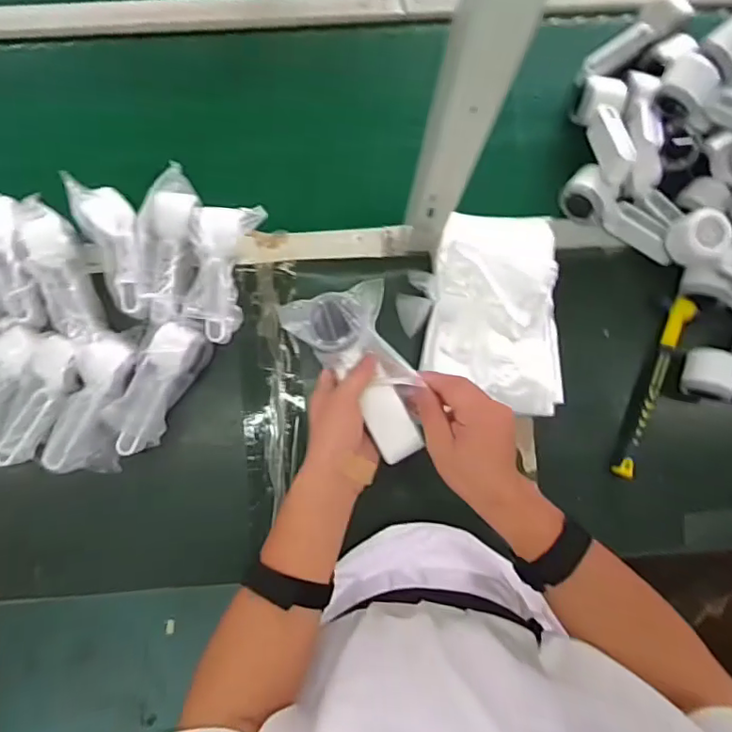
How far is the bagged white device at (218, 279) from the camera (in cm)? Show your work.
Edge pixels: (232, 208), (213, 343)
True size across the line of sight ~ 17.0 cm
Size in pixels = sqrt((232 - 213)**2 + (343 - 208)**2) = 136 px
Focal length ~ 560 px
Distance from the camera = focal length * true size / size in pixels = 560 * 17.0 / 136 = 70.0 cm
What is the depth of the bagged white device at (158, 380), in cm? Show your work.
Edge pixels: (197, 328), (118, 456)
True size across the line of sight ~ 18.2 cm
Size in pixels = sqrt((197 - 118)**2 + (456 - 328)**2) = 150 px
Distance from the camera = focal length * true size / size in pixels = 560 * 18.2 / 150 = 67.9 cm
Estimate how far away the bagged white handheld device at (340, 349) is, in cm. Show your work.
Edge pixels: (328, 291), (390, 465)
True size across the line of sight ~ 17.4 cm
Size in pixels = sqrt((390 - 328)**2 + (465 - 291)**2) = 185 px
Distance from the camera = focal length * true size / size in pixels = 560 * 17.4 / 185 = 52.7 cm
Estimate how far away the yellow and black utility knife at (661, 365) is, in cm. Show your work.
Edge pixels: (688, 297), (617, 476)
True size across the line of sight ~ 24.8 cm
Size in pixels = sqrt((688 - 617)**2 + (476 - 297)**2) = 193 px
Distance from the camera = focal length * true size / size in pixels = 560 * 24.8 / 193 = 72.0 cm
